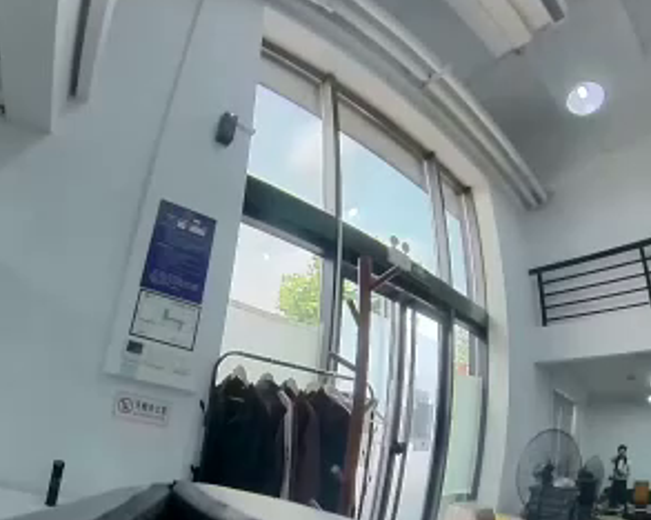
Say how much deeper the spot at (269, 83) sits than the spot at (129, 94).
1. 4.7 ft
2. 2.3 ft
1. 4.7 ft

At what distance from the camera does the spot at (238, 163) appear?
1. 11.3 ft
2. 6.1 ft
2. 6.1 ft

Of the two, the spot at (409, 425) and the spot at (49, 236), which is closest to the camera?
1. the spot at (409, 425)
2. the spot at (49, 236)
2. the spot at (49, 236)

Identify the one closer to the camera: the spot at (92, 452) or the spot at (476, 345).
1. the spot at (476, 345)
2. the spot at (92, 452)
2. the spot at (92, 452)

